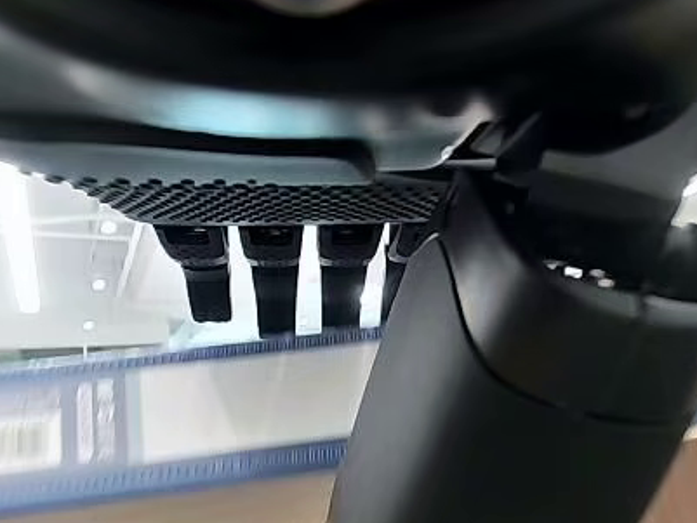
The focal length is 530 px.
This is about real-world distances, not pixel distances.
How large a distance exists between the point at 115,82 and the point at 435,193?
0.154 feet

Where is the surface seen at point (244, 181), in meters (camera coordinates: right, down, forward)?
(-0.013, -0.010, 0.067)

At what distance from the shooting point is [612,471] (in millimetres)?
58

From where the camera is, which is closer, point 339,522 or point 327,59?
point 327,59

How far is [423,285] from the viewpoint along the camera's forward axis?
6.5 centimetres

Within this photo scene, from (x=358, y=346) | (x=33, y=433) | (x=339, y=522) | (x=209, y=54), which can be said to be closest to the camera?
(x=209, y=54)

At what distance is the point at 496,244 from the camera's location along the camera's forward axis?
5.5 centimetres

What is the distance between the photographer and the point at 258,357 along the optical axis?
0.366 feet

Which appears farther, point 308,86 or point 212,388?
point 212,388

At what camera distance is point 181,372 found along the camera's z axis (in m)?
0.112

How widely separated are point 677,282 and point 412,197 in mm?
38

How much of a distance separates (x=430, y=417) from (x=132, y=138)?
0.045 meters

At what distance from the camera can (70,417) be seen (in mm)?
104

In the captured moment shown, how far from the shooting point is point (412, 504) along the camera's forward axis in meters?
0.063

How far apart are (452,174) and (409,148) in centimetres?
1.1

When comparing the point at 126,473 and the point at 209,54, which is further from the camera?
the point at 126,473

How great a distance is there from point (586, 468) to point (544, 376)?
0.042ft

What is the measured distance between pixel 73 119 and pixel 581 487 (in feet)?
0.218

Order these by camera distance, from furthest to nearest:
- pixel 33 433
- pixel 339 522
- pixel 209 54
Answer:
pixel 33 433, pixel 339 522, pixel 209 54

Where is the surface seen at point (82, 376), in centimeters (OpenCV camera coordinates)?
(-5.7, 2.4, 10.7)

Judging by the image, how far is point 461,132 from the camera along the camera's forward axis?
0.186 feet

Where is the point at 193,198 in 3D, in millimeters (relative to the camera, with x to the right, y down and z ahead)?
(-24, -10, 82)

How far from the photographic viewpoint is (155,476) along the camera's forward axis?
104 mm
